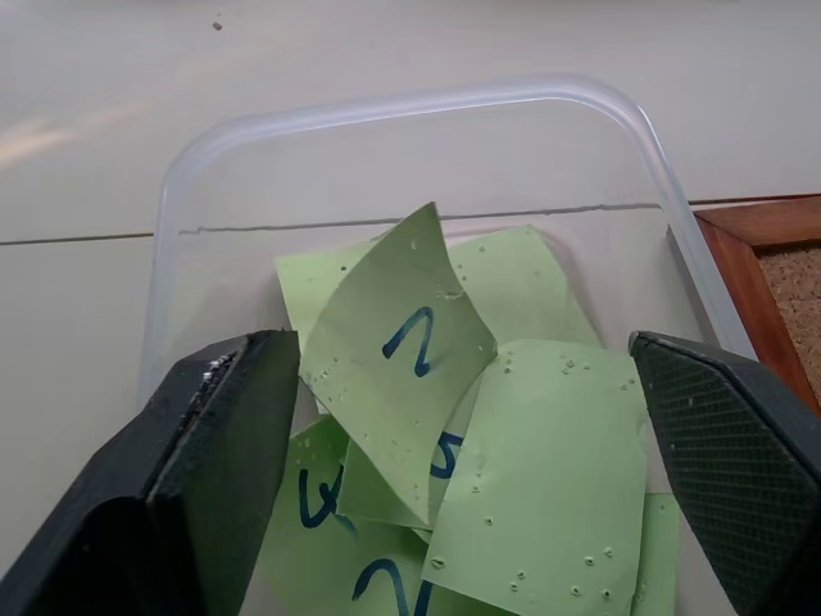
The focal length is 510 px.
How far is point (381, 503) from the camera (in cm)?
12.6
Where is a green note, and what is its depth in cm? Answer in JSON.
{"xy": [548, 424], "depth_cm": 14.2}
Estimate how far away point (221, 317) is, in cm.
17.1
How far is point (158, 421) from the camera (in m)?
0.063
